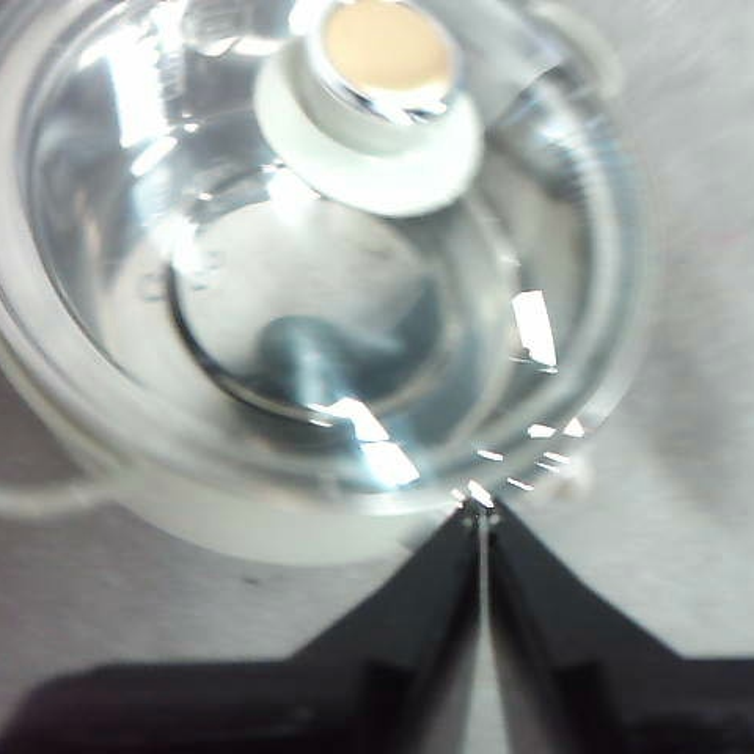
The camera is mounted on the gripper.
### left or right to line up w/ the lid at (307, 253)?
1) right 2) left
2) left

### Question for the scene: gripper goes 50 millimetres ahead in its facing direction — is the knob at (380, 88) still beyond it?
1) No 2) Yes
2) Yes

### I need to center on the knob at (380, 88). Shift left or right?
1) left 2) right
1) left

